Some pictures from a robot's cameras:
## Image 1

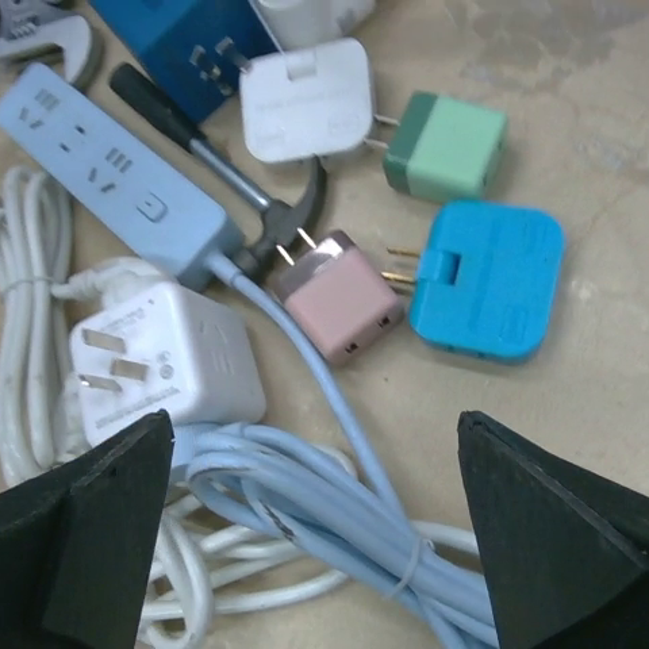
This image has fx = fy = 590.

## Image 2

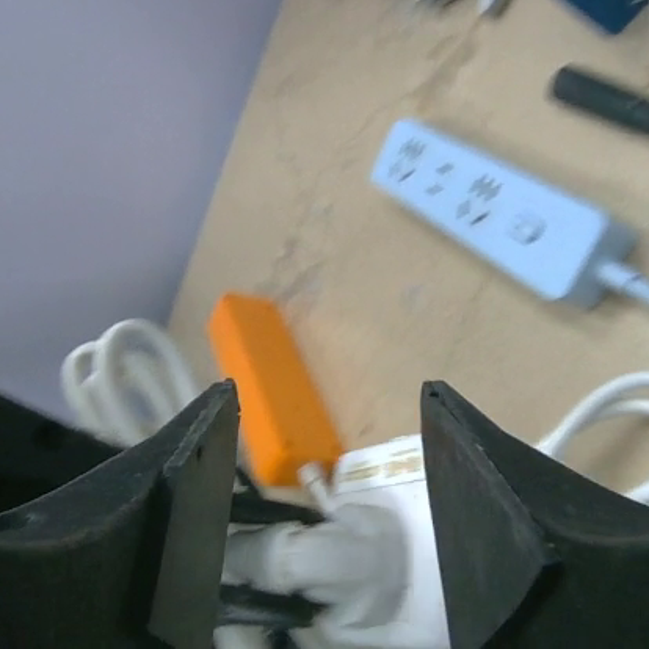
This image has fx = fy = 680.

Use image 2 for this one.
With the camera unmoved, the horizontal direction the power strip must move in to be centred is left.
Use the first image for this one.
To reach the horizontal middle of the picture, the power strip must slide right.
